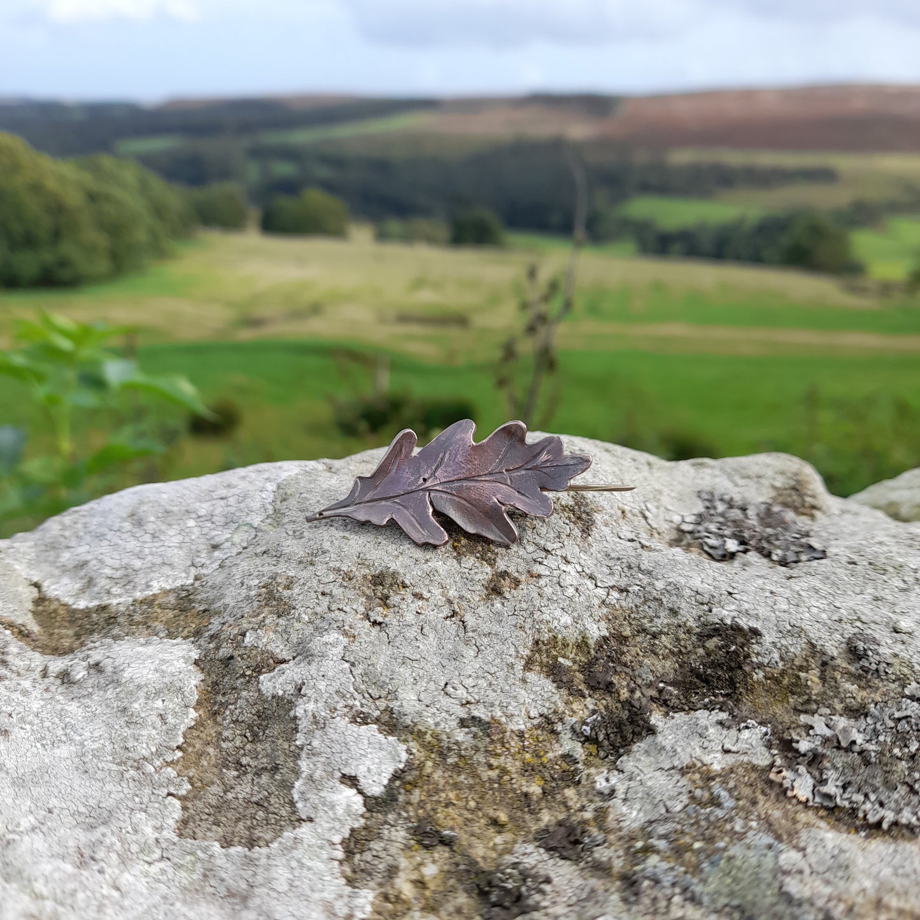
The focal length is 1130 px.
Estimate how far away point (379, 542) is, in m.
0.249
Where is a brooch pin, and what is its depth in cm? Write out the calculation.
Pixel: (464, 482)
Endpoints: (309, 518), (632, 488)
Span in the image = sqrt((632 - 309)^2 + (518 - 488)^2) = 324 px
Actual span: about 7.2 cm
Depth = focal length * actual span / span in the image = 1130 * 7.2 / 324 = 25.1 cm
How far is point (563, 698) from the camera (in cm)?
23.6
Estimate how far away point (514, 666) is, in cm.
23.7
